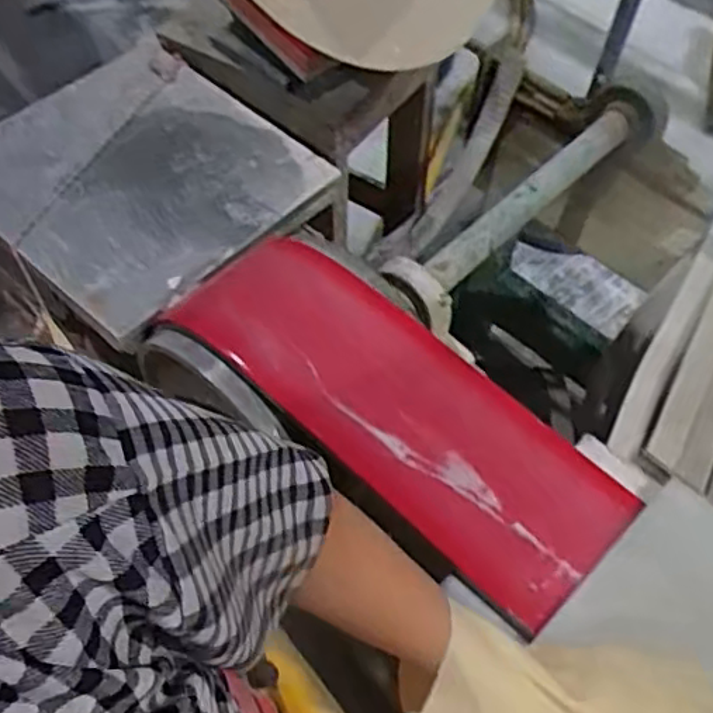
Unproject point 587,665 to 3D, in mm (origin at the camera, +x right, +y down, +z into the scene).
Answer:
(137, 184, 476)

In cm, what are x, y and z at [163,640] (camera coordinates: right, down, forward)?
(-6.5, 9.5, 26.4)

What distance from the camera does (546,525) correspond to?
24.19 inches

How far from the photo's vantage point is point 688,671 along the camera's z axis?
0.50m

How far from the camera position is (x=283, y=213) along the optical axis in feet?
2.83

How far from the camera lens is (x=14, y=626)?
18.9 centimetres

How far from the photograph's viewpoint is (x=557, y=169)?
1.01 m

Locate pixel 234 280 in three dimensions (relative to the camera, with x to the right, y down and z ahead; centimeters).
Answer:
(-11.4, -7.1, 75.3)

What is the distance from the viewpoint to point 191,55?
1.03 metres

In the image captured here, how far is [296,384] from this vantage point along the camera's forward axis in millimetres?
662

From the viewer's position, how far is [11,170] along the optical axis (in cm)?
82.4

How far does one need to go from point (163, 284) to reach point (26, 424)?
2.022 ft

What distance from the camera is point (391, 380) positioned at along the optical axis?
0.66 meters

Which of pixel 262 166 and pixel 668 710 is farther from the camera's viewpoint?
pixel 262 166

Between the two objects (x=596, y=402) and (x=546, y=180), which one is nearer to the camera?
(x=546, y=180)

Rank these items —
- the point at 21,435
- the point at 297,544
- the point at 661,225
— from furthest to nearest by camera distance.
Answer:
the point at 661,225 > the point at 297,544 > the point at 21,435

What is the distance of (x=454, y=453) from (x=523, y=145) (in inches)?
28.67

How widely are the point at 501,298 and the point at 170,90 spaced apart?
2.464 feet

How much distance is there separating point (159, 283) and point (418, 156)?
775 mm

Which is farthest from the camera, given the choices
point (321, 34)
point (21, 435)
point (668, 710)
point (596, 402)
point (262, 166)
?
point (596, 402)

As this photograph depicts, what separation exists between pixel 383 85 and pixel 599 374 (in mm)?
615

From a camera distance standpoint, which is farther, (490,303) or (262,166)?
(490,303)

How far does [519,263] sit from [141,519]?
166.8 centimetres
